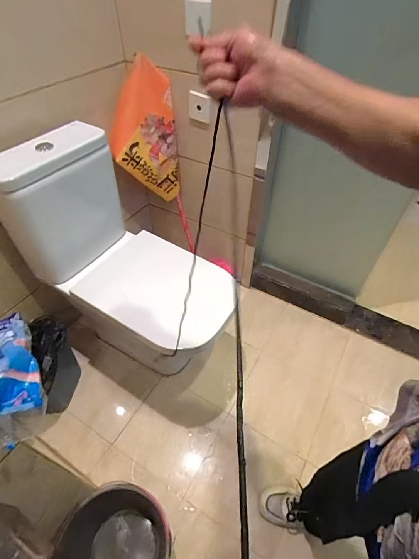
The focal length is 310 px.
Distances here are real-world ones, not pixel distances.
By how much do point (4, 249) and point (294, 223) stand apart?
1017 millimetres

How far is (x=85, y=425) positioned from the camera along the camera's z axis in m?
1.11

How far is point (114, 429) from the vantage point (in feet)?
3.64

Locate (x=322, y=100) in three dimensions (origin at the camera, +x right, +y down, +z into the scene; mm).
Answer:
(115, -182, 315)

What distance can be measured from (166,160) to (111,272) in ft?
1.62

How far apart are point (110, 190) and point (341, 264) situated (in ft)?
3.20

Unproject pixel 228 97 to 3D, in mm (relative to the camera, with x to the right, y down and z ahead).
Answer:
(22, -208, 352)

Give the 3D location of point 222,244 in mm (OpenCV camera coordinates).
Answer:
(64, -167, 1487)

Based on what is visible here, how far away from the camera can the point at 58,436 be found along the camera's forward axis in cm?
107.1

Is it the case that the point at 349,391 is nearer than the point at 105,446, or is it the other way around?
the point at 105,446

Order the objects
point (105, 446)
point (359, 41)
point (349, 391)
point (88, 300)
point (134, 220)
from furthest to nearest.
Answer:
point (134, 220) > point (349, 391) > point (105, 446) > point (88, 300) > point (359, 41)

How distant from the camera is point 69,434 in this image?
1.08 meters

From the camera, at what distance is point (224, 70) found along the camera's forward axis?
1.120ft

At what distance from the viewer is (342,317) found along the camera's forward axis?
1.41m

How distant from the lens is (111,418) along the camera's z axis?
1.13m

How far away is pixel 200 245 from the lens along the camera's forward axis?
148.7 centimetres

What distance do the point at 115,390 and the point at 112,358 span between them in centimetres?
13.3

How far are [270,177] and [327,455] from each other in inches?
38.06

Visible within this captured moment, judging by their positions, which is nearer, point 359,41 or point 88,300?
point 359,41

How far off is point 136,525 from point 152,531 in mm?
48

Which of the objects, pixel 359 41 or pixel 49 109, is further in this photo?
pixel 49 109

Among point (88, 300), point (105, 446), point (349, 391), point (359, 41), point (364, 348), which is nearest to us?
point (359, 41)

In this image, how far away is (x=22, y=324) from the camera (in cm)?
58.1
